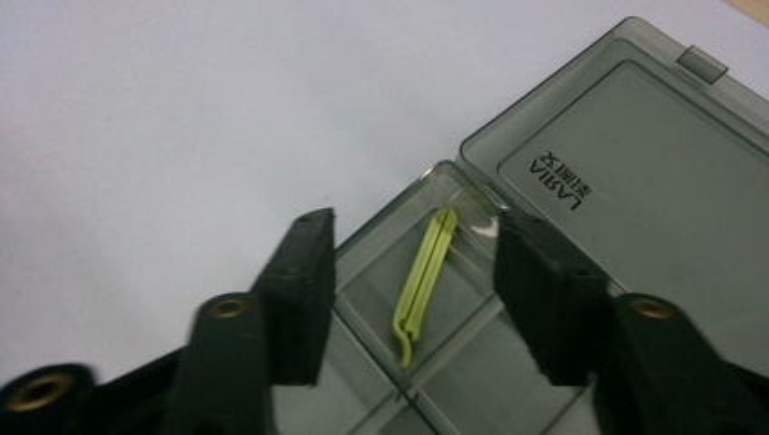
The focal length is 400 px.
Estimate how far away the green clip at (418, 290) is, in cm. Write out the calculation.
Physical size ≈ 6.1 cm
Edges: (400, 346), (445, 208)
Size in pixels = √((445 - 400)² + (346 - 208)²) = 145 px
Depth = focal length · physical size / size in pixels = 400 · 6.1 / 145 = 16.8 cm
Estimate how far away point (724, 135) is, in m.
0.18
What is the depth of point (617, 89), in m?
0.19
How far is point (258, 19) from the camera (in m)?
0.22
